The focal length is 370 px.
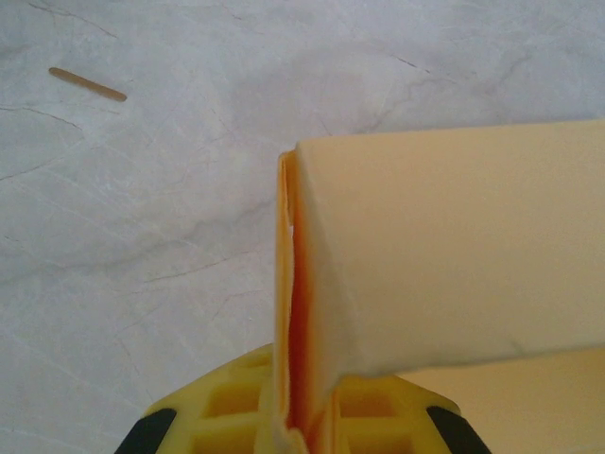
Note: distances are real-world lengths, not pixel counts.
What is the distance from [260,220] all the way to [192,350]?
0.06 metres

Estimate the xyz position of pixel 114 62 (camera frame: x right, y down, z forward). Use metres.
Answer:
(-0.088, -0.080, 0.177)

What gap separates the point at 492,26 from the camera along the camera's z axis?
205mm

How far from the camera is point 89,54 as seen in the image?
0.584 ft

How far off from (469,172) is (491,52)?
8.5 centimetres

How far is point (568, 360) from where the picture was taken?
0.14 meters

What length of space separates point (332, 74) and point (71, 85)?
0.405 feet

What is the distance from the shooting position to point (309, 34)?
0.632 feet

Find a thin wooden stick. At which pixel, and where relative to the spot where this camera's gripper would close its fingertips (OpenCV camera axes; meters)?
(87, 83), offset (-0.099, -0.103, 0.079)

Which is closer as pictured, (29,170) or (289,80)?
(29,170)

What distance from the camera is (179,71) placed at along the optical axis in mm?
178

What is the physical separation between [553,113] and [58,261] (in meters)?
0.24

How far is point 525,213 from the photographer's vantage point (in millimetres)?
149

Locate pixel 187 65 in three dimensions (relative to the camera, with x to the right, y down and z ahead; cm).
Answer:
(-5.3, -7.9, 18.0)

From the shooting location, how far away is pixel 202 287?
0.14m

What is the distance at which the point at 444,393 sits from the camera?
13.4cm

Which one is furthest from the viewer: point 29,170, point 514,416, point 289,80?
point 289,80

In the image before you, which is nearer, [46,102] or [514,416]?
[514,416]
